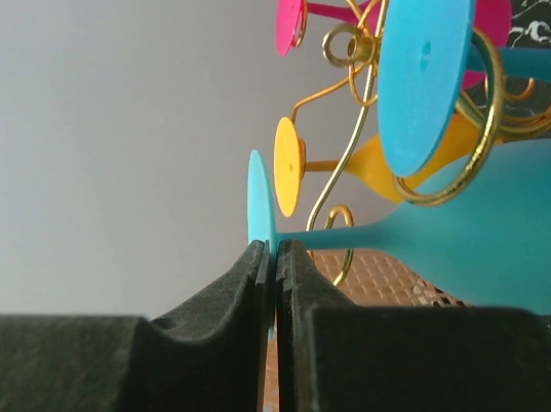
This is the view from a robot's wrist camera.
Prompt: quick q: the point at (287, 6) farther from cam than the point at (148, 70)? Reply YES or NO.
Response: NO.

Prompt: The point at (142, 249) closer than the point at (549, 208)? Reply YES or NO.
Response: NO.

Prompt: Ranking the point at (433, 288) and the point at (534, 167) by distance from the camera, which comes out farther?
Response: The point at (433, 288).

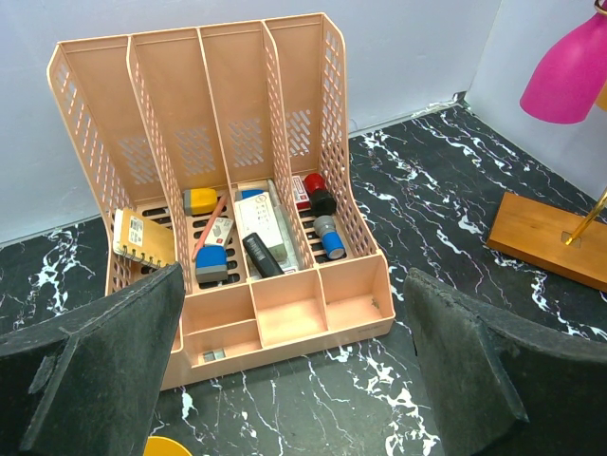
Prompt: quick q: the point at (287, 357) farther from cam than the point at (218, 165)? Reply YES or NO.
Response: NO.

Prompt: The point at (443, 90) closer than the point at (100, 112)? Reply YES or NO.
Response: NO.

Prompt: Ranking the point at (317, 403) and the point at (540, 313) by distance from the camera, which comes out farther?
Response: The point at (540, 313).

